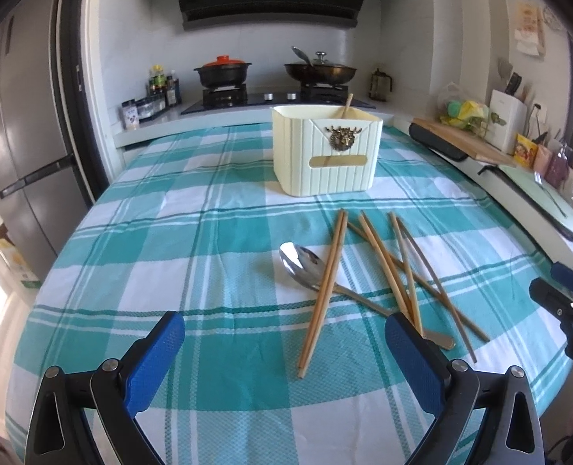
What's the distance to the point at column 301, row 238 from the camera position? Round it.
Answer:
0.29 metres
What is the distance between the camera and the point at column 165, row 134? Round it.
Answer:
0.70 metres
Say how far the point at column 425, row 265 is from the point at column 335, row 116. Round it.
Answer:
0.32 metres
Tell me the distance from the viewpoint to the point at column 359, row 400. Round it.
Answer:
0.14 metres
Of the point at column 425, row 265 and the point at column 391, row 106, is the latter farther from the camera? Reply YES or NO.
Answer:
YES
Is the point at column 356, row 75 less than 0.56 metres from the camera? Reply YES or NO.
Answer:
NO
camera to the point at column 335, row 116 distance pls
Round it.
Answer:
0.42 metres
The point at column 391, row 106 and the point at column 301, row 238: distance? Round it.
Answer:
1.07 metres
